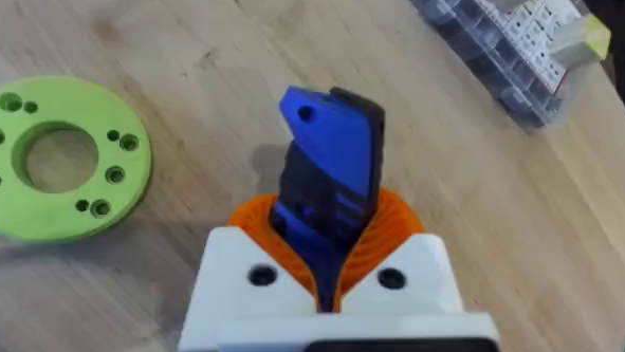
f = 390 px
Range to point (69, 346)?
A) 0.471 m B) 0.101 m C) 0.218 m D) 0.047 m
C) 0.218 m
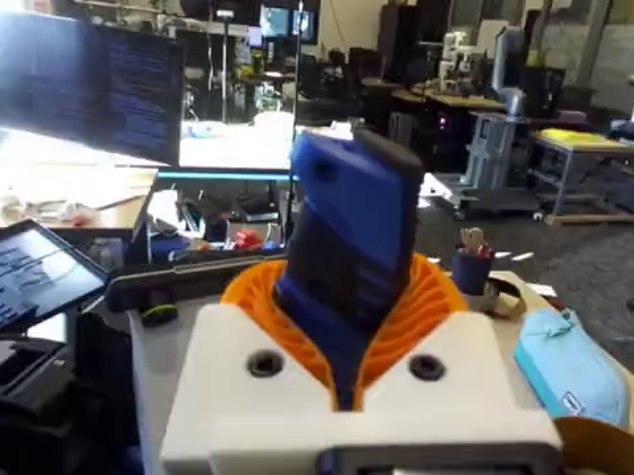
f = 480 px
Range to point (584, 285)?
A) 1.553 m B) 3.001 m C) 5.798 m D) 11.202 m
B) 3.001 m
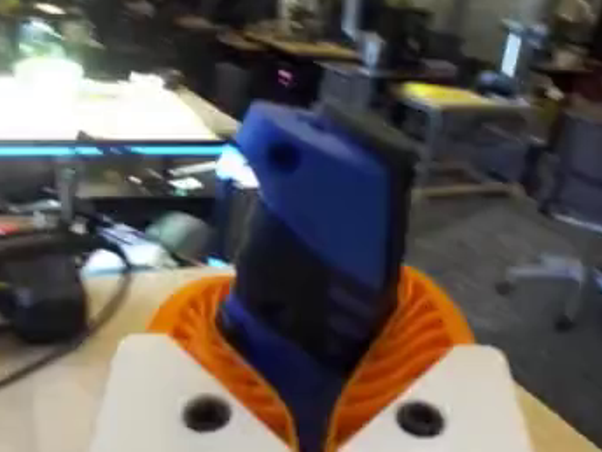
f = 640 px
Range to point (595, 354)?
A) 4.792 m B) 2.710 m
B) 2.710 m
